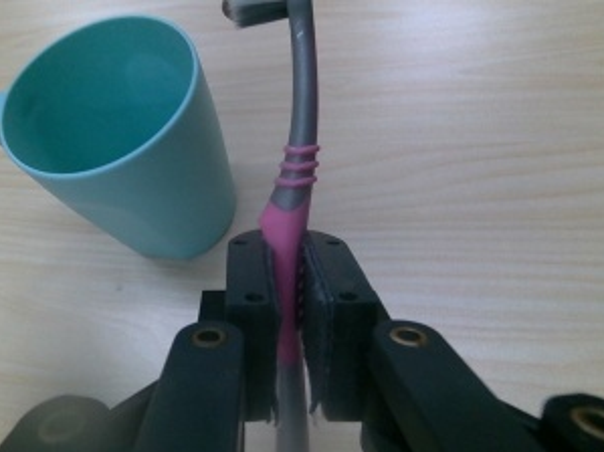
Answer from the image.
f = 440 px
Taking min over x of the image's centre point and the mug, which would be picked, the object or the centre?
the object
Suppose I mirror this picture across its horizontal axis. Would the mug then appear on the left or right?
left
